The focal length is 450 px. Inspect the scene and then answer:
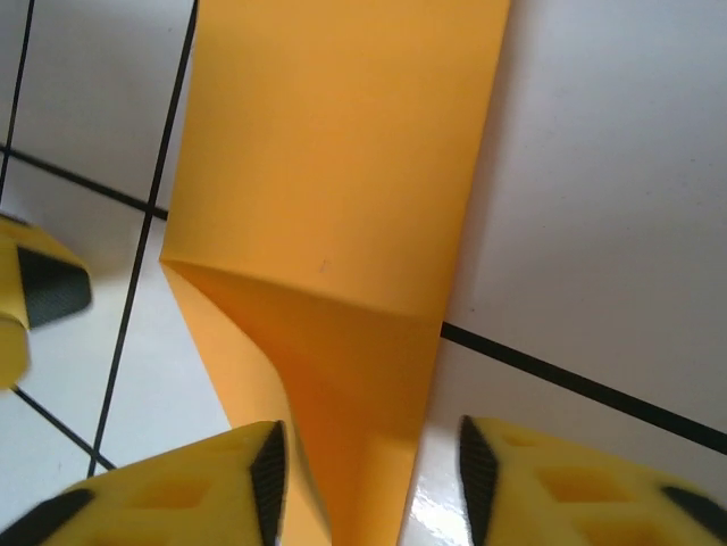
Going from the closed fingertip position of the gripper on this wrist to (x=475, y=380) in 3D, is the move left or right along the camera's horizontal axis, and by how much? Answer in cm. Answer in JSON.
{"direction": "right", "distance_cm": 2.6}

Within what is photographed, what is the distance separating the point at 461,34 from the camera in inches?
4.34

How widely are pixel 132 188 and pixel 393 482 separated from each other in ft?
0.45

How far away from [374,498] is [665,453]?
71mm

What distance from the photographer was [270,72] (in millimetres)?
136

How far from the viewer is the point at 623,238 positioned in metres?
0.10

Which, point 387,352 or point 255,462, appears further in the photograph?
point 387,352

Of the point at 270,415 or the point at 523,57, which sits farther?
the point at 270,415

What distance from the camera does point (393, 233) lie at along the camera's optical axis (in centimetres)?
11.9

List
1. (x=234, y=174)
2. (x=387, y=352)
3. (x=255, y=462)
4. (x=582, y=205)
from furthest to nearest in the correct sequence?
(x=234, y=174) > (x=387, y=352) > (x=582, y=205) > (x=255, y=462)

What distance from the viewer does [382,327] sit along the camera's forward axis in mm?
120

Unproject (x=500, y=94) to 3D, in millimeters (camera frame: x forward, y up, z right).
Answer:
(107, 44, 33)

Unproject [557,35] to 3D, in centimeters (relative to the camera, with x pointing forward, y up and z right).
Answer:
(10.1, 5.5, 4.4)

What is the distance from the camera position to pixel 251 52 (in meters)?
0.14

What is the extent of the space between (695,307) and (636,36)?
0.06 meters

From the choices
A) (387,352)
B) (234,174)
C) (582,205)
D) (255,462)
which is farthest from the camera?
(234,174)

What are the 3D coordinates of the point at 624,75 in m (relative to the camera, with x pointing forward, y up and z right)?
(0.096, 0.044, 0.056)

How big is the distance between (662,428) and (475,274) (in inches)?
2.00

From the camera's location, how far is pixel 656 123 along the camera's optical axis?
0.09 meters

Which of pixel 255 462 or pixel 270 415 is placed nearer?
pixel 255 462

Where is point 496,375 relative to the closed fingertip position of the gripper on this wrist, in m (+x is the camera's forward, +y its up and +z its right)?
(0.015, 0.011, 0.030)

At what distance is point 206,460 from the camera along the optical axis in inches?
2.87

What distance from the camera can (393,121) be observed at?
119mm

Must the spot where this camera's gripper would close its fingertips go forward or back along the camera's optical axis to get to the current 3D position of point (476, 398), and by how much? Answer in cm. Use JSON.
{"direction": "forward", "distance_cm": 1.7}

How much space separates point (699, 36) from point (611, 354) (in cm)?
6.7

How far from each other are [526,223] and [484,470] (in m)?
0.06

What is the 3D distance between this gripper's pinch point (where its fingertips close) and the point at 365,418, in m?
0.03
